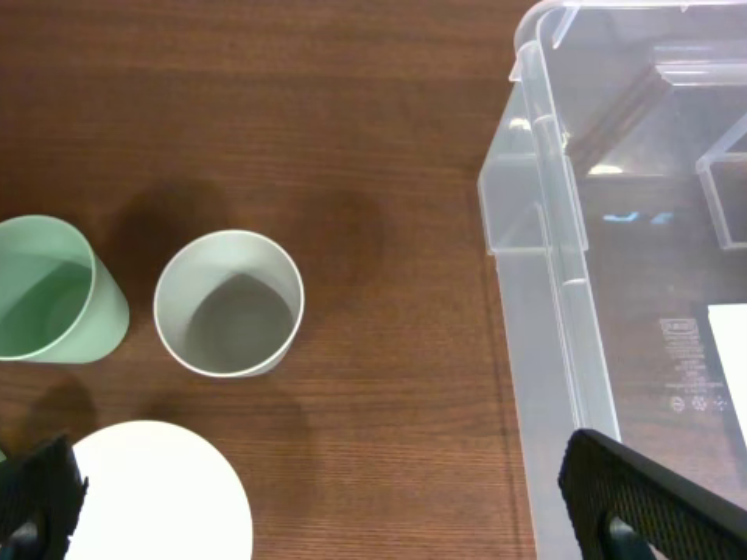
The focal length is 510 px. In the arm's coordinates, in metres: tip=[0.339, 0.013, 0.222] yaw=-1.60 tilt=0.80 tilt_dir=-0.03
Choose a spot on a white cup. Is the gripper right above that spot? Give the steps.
White cup: pixel (229, 290)
Spot straight below the gripper: (322, 459)
Error right in the image ≈ -0.063 m
Error up in the image ≈ 0.106 m
Image right, in the arm's axes = (cos(yaw), sin(yaw)) = (cos(-1.60), sin(-1.60)) = (-0.029, -1.000)
Image up, in the arm's axes = (-sin(yaw), cos(yaw)) = (1.000, -0.029)
Move = error right × image right + error up × image up = -0.063 × (-0.029, -1.000) + 0.106 × (1.000, -0.029) = (0.108, 0.060) m
Goal = tip + move = (0.339, 0.013) + (0.108, 0.060) = (0.447, 0.073) m
Distance to move = √(0.108² + 0.060²) = 0.124 m
Lined up (within 0.02 m)? 0.124 ≥ 0.02, so no
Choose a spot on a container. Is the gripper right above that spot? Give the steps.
Container: pixel (652, 179)
Spot straight below the gripper: (322, 459)
Error right in the image ≈ 0.246 m
Error up in the image ≈ 0.201 m
Image right, in the arm's axes = (cos(yaw), sin(yaw)) = (cos(-1.60), sin(-1.60)) = (-0.029, -1.000)
Image up, in the arm's axes = (-sin(yaw), cos(yaw)) = (1.000, -0.029)
Move = error right × image right + error up × image up = 0.246 × (-0.029, -1.000) + 0.201 × (1.000, -0.029) = (0.194, -0.252) m
Goal = tip + move = (0.339, 0.013) + (0.194, -0.252) = (0.533, -0.239) m
Distance to move = √(0.194² + (-0.252)²) = 0.318 m
Lined up (within 0.02 m)? 0.318 ≥ 0.02, so no
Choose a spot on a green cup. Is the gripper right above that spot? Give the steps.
Green cup: pixel (36, 304)
Spot straight below the gripper: (322, 459)
Error right in the image ≈ -0.185 m
Error up in the image ≈ 0.092 m
Image right, in the arm's axes = (cos(yaw), sin(yaw)) = (cos(-1.60), sin(-1.60)) = (-0.029, -1.000)
Image up, in the arm's axes = (-sin(yaw), cos(yaw)) = (1.000, -0.029)
Move = error right × image right + error up × image up = -0.185 × (-0.029, -1.000) + 0.092 × (1.000, -0.029) = (0.097, 0.182) m
Goal = tip + move = (0.339, 0.013) + (0.097, 0.182) = (0.436, 0.195) m
Distance to move = √(0.097² + 0.182²) = 0.206 m
Lined up (within 0.02 m)? 0.206 ≥ 0.02, so no
